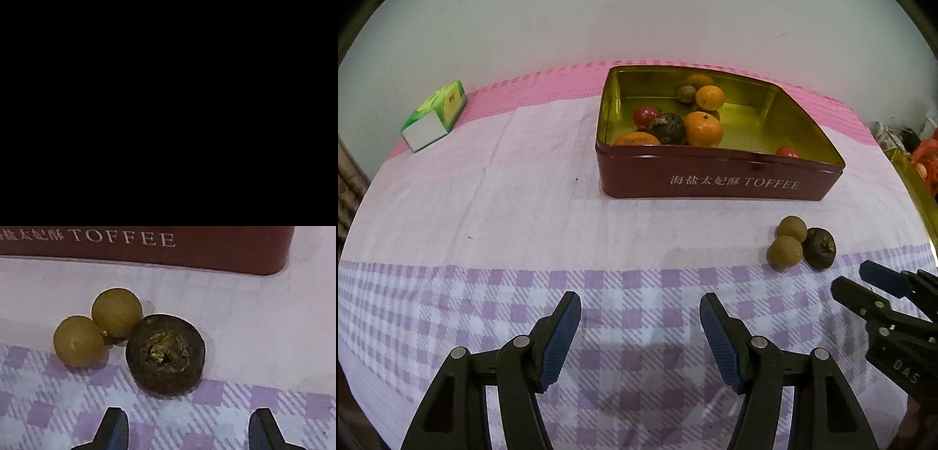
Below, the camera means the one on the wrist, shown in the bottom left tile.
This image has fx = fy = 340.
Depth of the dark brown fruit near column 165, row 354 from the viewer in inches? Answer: 5.4 inches
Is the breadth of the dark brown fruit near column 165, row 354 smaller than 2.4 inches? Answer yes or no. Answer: Yes
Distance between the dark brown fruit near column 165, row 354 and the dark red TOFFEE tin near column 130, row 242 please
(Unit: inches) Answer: 2.8 inches
